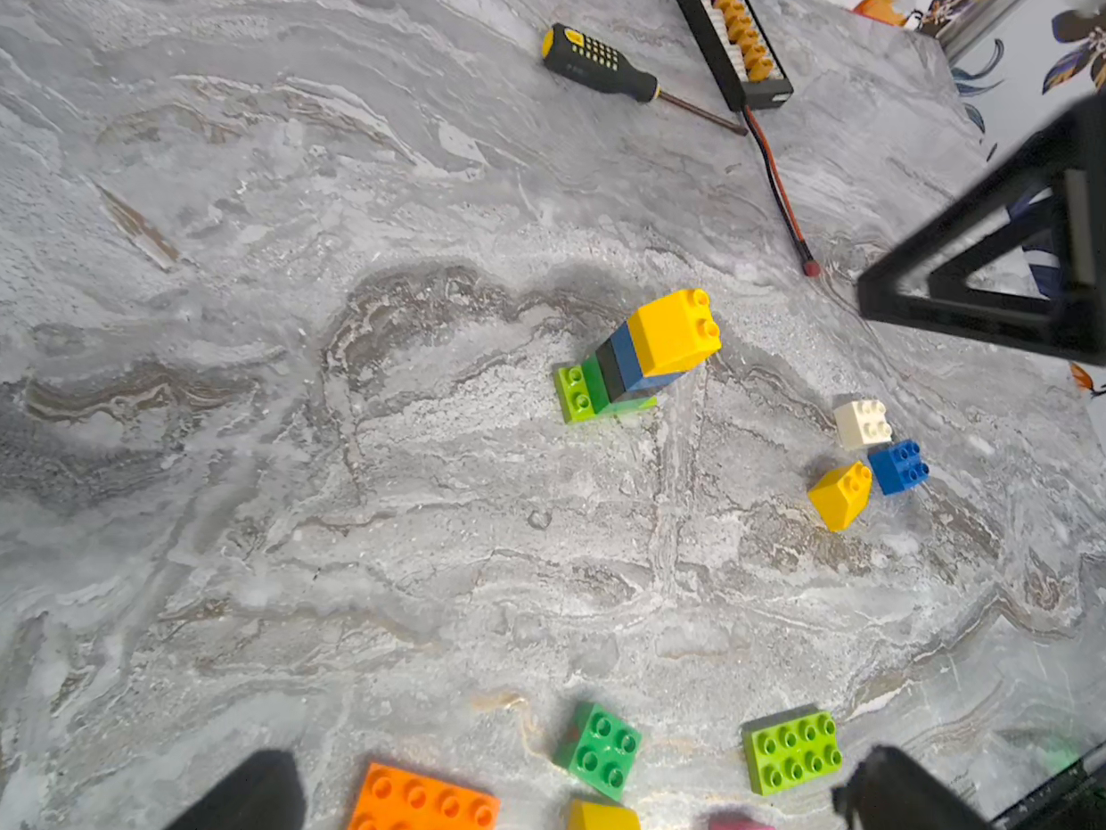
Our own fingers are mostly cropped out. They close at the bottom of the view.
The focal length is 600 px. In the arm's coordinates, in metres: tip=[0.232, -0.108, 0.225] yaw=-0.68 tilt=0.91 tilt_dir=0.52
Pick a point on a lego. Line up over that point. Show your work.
Lego: pixel (419, 820)
Where the gripper would land: (384, 716)
Offset right in the picture ≈ 0.018 m
Offset up in the picture ≈ -0.040 m
Picture right, in the arm's axes = (cos(yaw), sin(yaw)) = (cos(-0.68), sin(-0.68)) = (0.778, -0.629)
Picture up, in the arm's axes = (-sin(yaw), cos(yaw)) = (0.629, 0.778)
Move = offset right * picture right + offset up * picture up = 0.018 * (0.778, -0.629) + (-0.040) * (0.629, 0.778) = (-0.011, -0.042) m
Goal = tip + move = (0.232, -0.108) + (-0.011, -0.042) = (0.221, -0.150) m
Distance to move = sqrt((-0.011)^2 + (-0.042)^2) = 0.043 m
Lined up before moving (within 0.02 m)? 0.043 >= 0.02, so no
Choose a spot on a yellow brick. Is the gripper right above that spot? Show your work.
Yellow brick: pixel (675, 330)
Where the gripper would land: (384, 716)
Offset right in the picture ≈ 0.110 m
Offset up in the picture ≈ 0.170 m
Picture right, in the arm's axes = (cos(yaw), sin(yaw)) = (cos(-0.68), sin(-0.68)) = (0.778, -0.629)
Picture up, in the arm's axes = (-sin(yaw), cos(yaw)) = (0.629, 0.778)
Move = offset right * picture right + offset up * picture up = 0.110 * (0.778, -0.629) + 0.170 * (0.629, 0.778) = (0.193, 0.063) m
Goal = tip + move = (0.232, -0.108) + (0.193, 0.063) = (0.425, -0.045) m
Distance to move = sqrt(0.193^2 + 0.063^2) = 0.203 m
Lined up (within 0.02 m)? 0.203 >= 0.02, so no
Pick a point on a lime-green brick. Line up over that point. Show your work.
Lime-green brick: pixel (793, 753)
Where the gripper would land: (384, 716)
Offset right in the picture ≈ 0.235 m
Offset up in the picture ≈ -0.023 m
Picture right, in the arm's axes = (cos(yaw), sin(yaw)) = (cos(-0.68), sin(-0.68)) = (0.778, -0.629)
Picture up, in the arm's axes = (-sin(yaw), cos(yaw)) = (0.629, 0.778)
Move = offset right * picture right + offset up * picture up = 0.235 * (0.778, -0.629) + (-0.023) * (0.629, 0.778) = (0.168, -0.166) m
Goal = tip + move = (0.232, -0.108) + (0.168, -0.166) = (0.400, -0.274) m
Distance to move = sqrt(0.168^2 + (-0.166)^2) = 0.236 m
Lined up before moving (within 0.02 m)? 0.236 >= 0.02, so no
